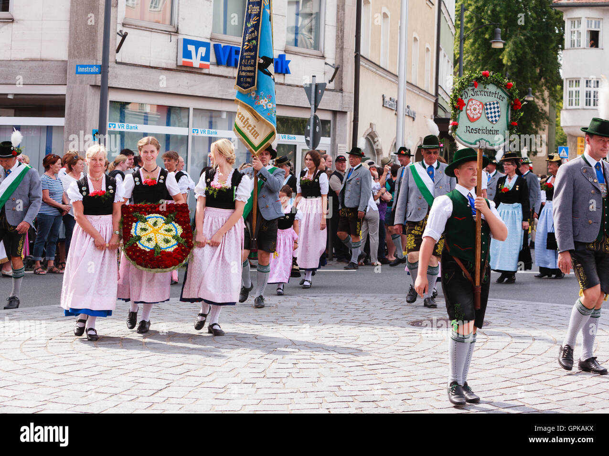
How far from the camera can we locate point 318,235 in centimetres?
1277

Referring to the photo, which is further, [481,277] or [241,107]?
[241,107]

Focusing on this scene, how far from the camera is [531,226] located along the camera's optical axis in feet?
62.6

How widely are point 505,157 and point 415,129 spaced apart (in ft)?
64.3

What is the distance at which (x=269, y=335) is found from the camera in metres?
8.04

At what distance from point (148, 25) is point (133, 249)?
1221 cm

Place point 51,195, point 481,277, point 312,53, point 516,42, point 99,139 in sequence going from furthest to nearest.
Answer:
point 516,42 → point 312,53 → point 99,139 → point 51,195 → point 481,277

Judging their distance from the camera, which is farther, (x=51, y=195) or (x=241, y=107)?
(x=51, y=195)

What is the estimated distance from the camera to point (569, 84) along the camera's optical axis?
5152 centimetres

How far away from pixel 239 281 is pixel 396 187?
3488 millimetres

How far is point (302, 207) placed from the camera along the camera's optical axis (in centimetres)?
1303

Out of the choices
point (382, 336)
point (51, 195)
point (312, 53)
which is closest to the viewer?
point (382, 336)

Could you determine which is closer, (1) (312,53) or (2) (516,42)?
(1) (312,53)

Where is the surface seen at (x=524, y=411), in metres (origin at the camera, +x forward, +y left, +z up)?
(5.26, -1.43, -1.19)

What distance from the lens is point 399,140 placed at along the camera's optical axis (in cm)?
2257

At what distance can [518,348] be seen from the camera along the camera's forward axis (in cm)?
743

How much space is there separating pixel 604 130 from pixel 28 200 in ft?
22.4

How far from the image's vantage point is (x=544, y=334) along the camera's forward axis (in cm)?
823

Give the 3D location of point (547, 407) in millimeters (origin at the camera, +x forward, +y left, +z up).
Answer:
(5402, -1616, -1192)

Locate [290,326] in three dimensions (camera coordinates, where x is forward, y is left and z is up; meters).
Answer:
(8.59, 0.15, -1.05)

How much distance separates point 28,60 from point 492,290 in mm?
11557

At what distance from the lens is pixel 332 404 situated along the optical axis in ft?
17.8

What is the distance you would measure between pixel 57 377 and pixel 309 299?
5.18 meters
